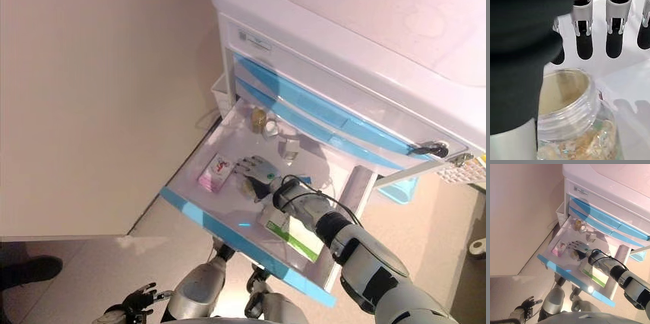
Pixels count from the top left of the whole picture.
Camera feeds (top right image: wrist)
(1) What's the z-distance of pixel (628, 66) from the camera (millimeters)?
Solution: 269 millimeters.
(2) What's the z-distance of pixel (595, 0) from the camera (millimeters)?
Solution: 229 millimeters.
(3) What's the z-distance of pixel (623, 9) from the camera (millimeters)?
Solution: 118 millimeters.
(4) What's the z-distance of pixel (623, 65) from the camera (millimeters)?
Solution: 268 millimeters.
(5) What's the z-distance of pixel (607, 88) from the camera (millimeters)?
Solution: 246 millimeters.
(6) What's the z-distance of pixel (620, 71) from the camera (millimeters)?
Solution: 268 millimeters.
